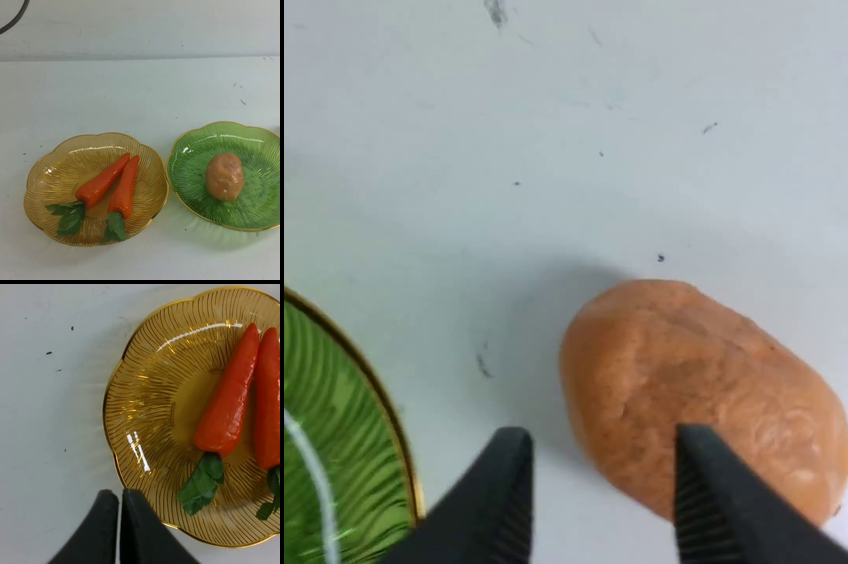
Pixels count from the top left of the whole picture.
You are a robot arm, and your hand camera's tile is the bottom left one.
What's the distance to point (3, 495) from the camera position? Close to 35.6 cm.
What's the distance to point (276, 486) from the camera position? Close to 34.8 cm.
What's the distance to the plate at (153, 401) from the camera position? Close to 37.5 cm.
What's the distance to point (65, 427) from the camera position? Close to 36.9 cm.
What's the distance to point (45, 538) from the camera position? Close to 35.8 cm.
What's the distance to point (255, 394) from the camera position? Close to 37.5 cm.
